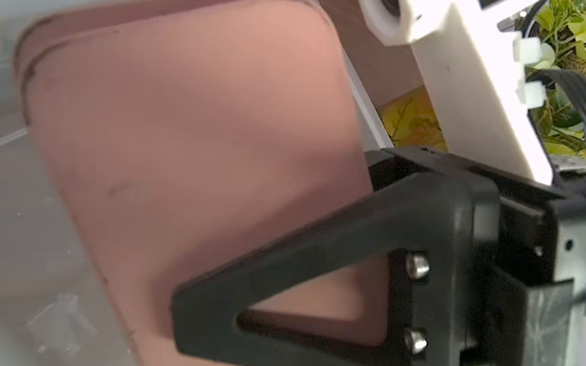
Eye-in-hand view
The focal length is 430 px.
Along the camera's viewing axis, the spot at [472, 319] is 111 mm out.
The spot at [248, 140] lies at roughly 119 mm from the camera.
Relative to the camera, the spot at [42, 104] sits at a depth of 107 mm.
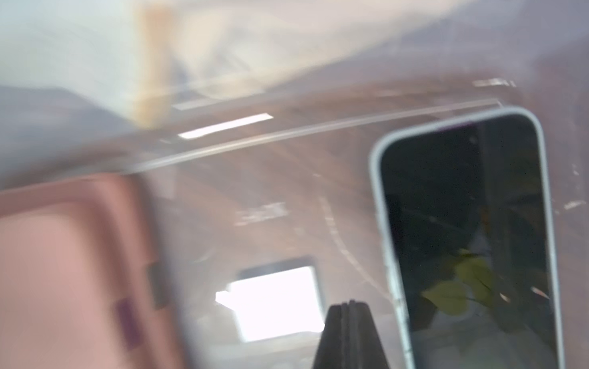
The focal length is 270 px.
Along the camera's viewing axis, the spot at [261, 340] is 152 mm out.
The spot at [248, 232] lies at roughly 143 mm from the camera.
Relative to the camera, the spot at [142, 319] sits at a depth of 146 mm.
